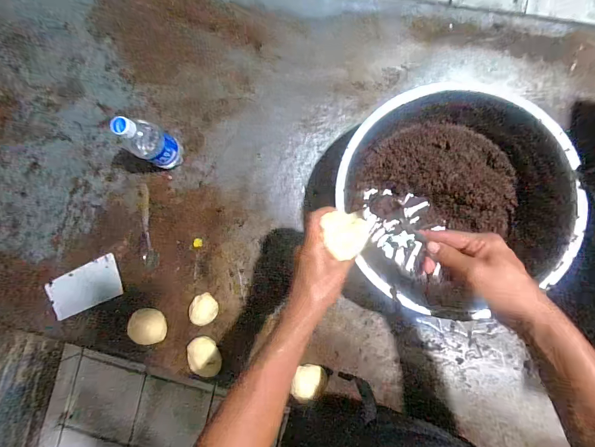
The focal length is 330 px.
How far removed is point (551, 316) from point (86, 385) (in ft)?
5.625

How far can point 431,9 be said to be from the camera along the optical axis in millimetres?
640

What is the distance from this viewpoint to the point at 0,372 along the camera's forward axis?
3.605 feet

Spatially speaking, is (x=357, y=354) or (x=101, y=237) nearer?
(x=357, y=354)

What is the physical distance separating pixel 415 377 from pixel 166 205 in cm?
57.4

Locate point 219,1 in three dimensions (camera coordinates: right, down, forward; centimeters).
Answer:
(-15.9, -45.1, 67.1)

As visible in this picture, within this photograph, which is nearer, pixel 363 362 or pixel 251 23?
pixel 363 362

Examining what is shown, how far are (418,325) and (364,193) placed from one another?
10.28 inches

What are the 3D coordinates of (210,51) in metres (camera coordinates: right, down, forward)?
(-0.172, -0.339, 0.653)

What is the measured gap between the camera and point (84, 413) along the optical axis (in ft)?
4.765

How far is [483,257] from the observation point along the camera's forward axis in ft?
1.220

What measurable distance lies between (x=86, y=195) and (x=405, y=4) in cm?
74.5

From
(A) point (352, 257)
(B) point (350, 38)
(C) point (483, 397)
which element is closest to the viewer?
(A) point (352, 257)

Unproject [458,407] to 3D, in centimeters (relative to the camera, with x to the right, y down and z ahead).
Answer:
(28.3, 32.5, 58.2)

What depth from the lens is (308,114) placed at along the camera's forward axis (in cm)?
64.9

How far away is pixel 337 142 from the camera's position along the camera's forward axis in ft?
2.116

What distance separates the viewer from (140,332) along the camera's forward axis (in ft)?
1.947

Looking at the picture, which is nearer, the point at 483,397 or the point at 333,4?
the point at 483,397

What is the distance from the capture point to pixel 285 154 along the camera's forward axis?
25.29 inches

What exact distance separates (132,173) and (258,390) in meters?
0.500

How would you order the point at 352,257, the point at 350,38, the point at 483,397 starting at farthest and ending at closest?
the point at 350,38 → the point at 483,397 → the point at 352,257

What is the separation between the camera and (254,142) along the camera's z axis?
2.098 feet

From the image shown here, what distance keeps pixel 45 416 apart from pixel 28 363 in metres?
0.307
